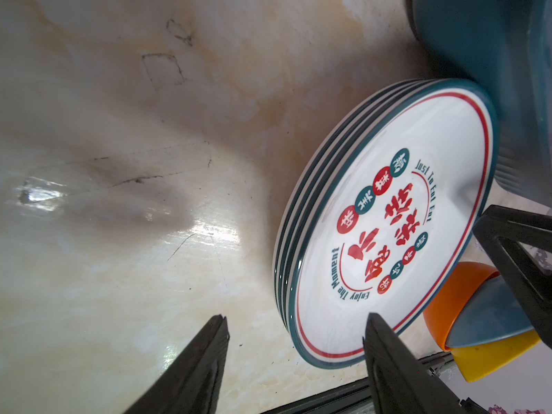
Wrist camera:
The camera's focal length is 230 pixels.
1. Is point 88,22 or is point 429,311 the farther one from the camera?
point 429,311
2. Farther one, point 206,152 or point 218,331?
point 206,152
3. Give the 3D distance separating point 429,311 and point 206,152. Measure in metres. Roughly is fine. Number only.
0.31
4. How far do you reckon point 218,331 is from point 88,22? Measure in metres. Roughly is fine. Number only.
0.11
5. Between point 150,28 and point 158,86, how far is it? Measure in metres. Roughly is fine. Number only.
0.02
